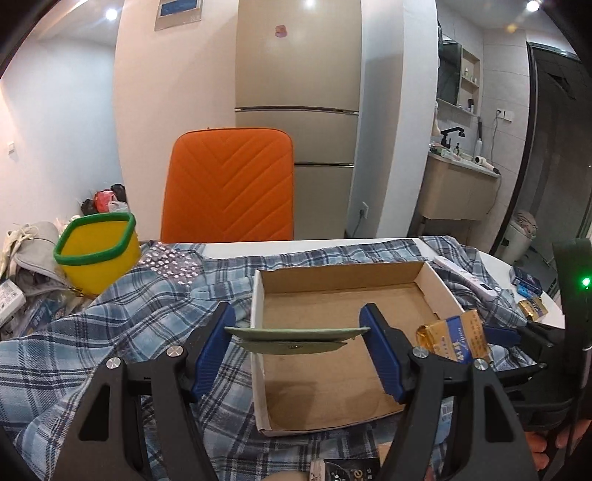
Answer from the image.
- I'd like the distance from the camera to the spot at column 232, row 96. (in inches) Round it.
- 44 inches
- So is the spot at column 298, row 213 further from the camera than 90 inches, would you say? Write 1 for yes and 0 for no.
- 0
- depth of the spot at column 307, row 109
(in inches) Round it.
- 32 inches
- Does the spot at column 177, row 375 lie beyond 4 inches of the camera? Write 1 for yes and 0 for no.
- 0
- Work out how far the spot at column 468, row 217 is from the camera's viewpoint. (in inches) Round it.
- 53 inches
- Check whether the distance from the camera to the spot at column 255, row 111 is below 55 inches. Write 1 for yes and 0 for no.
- 1
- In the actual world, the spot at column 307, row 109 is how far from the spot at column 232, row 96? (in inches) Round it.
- 25 inches
